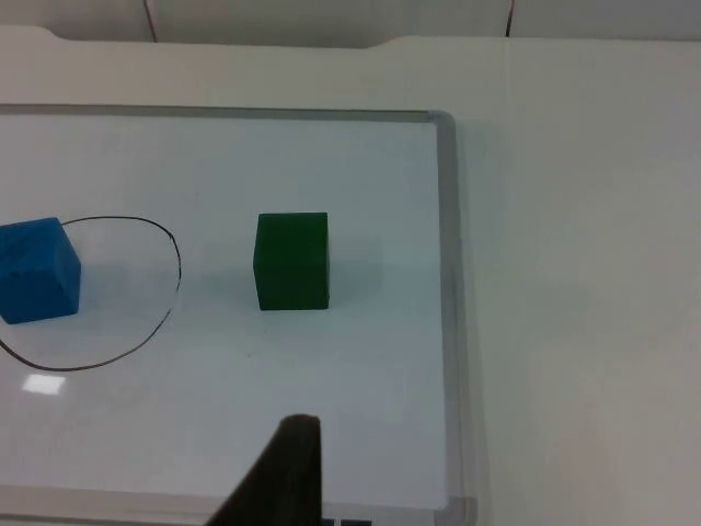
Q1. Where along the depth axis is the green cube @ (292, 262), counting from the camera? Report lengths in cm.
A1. roughly 43.4 centimeters

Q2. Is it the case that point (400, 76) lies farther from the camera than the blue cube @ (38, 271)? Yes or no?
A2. yes

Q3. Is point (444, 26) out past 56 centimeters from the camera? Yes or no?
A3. yes

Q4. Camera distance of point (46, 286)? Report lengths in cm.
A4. roughly 44.7 centimeters

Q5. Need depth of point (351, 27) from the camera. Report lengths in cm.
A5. roughly 73.3 centimeters

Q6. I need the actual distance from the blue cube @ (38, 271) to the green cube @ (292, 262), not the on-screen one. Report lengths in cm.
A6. roughly 16.5 centimeters

